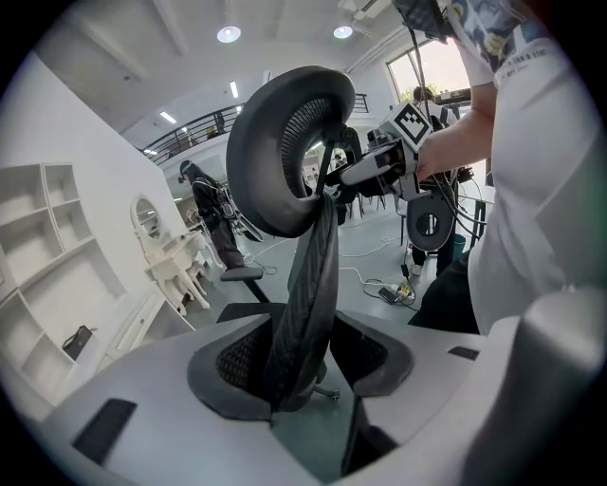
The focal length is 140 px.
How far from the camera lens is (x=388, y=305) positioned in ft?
3.330

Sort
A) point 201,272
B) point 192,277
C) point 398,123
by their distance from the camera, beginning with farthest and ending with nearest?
point 201,272
point 192,277
point 398,123

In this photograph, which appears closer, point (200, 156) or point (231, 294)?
point (231, 294)

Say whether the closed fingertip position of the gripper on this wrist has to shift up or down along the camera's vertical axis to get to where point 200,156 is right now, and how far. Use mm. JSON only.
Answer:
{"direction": "up", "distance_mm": 2524}

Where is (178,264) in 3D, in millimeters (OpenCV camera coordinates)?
(-1315, 239, 1250)

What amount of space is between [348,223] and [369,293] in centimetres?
168.1

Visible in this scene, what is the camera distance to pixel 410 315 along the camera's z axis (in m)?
0.871

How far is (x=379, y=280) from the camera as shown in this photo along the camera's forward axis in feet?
4.143

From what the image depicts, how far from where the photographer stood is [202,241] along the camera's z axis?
1.967 metres

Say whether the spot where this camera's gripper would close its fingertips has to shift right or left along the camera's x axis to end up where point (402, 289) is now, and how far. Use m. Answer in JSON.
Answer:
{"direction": "right", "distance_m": 0.869}

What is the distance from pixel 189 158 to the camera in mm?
3138

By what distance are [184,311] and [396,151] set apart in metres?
2.320

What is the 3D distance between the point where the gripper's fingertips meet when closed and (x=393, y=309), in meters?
1.223

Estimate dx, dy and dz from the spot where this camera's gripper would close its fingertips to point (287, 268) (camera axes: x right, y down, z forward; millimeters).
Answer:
(-188, 297, 1783)

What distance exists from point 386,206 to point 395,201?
1.702 metres

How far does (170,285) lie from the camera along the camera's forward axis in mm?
1410

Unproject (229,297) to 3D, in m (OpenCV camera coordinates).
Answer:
(-0.895, 0.690, 1.600)

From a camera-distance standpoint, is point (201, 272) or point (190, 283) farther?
point (201, 272)

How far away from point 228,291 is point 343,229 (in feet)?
6.786

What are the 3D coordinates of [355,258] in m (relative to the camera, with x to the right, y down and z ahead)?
(0.657, 0.201, 1.669)

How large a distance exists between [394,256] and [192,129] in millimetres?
6028

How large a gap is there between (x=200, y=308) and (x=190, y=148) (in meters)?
4.268

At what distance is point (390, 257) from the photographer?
1.490 m

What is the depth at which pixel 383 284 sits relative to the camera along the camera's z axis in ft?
3.963

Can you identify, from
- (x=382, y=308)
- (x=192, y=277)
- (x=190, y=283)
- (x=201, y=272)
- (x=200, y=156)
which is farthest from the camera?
(x=200, y=156)

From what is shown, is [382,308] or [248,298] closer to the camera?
[382,308]

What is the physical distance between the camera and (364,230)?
222.8 cm
